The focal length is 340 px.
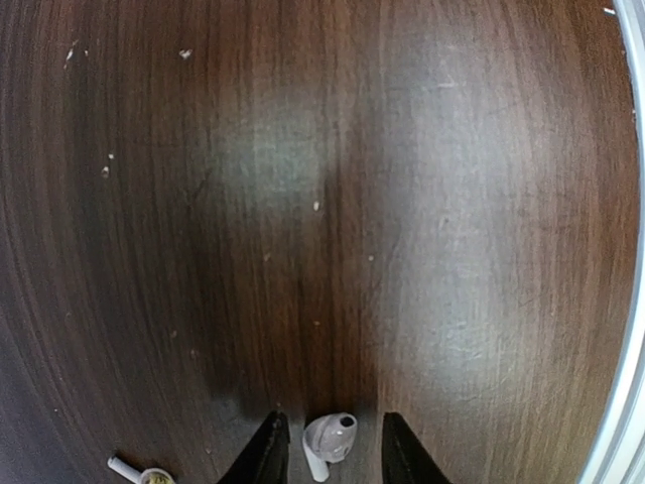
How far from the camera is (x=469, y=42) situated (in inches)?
3.21

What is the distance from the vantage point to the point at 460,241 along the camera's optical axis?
0.303 ft

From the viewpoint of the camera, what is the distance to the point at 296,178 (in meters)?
0.090

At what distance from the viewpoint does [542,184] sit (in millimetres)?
89

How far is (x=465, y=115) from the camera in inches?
3.38

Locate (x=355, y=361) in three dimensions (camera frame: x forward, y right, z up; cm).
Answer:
(9.9, 0.7, -3.3)

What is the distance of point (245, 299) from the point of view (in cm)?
9.6

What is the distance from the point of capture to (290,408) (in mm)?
103

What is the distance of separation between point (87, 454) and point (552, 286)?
20.6 centimetres

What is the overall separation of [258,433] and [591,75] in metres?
0.152

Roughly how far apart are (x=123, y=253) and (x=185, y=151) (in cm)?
3.8

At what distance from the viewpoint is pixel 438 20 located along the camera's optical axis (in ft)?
0.264

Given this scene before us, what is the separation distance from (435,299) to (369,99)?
60 millimetres

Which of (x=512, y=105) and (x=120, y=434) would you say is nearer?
(x=512, y=105)

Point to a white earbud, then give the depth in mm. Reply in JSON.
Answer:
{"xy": [330, 439], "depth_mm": 94}

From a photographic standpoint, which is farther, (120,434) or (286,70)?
(120,434)

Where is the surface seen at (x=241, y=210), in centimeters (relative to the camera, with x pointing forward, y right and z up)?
(9.1, -2.5, 1.2)

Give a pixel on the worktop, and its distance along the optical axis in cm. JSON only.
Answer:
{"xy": [423, 202], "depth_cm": 9.1}
